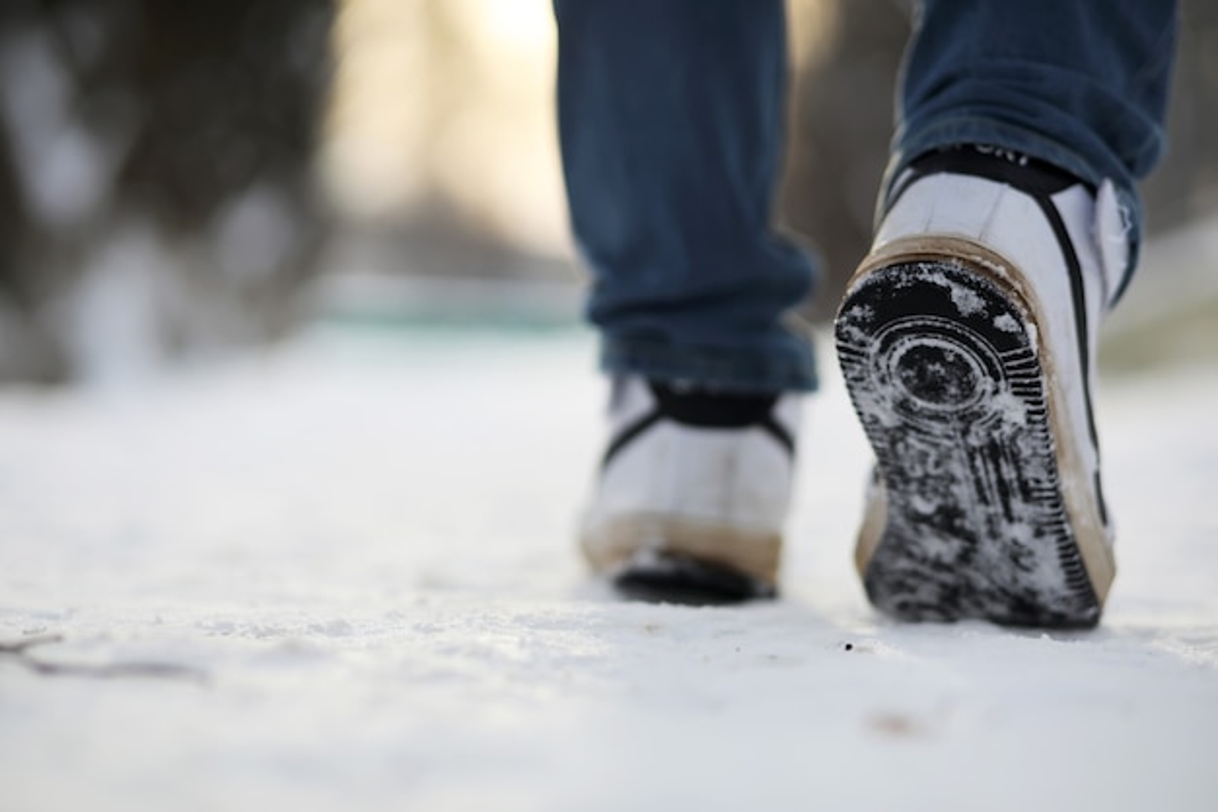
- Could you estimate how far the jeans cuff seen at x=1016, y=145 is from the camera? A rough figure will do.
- The camera is separated from the jeans cuff seen at x=1016, y=145 by 74 centimeters.
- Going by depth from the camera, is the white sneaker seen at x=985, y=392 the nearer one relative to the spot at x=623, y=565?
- Yes
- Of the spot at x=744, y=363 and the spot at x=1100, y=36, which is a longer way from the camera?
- For the spot at x=744, y=363 versus the spot at x=1100, y=36, the deeper object is the spot at x=744, y=363.
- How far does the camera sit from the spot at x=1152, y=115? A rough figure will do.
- The depth of the spot at x=1152, y=115 is 78 centimeters.
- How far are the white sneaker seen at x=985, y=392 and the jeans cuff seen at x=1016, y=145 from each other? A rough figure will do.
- Measured point to point, the white sneaker seen at x=985, y=392 and the jeans cuff seen at x=1016, y=145 are 12 centimeters apart.
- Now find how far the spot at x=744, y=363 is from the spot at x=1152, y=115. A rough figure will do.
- From the spot at x=1152, y=115 to the spot at x=744, y=363 it is 25 centimeters.
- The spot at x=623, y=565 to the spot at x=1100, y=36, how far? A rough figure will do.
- Straight-line distance, the spot at x=623, y=565 to the spot at x=1100, y=36: 36 centimeters.
